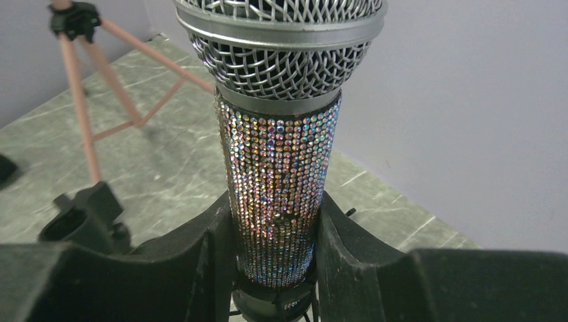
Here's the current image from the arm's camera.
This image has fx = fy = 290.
Point (x=189, y=226) or point (x=216, y=58), which one's closer?

Point (x=216, y=58).

Point (x=298, y=67) or point (x=485, y=199), which one's closer?

Point (x=298, y=67).

Point (x=120, y=131) or point (x=449, y=242), which one's closer?

Point (x=449, y=242).

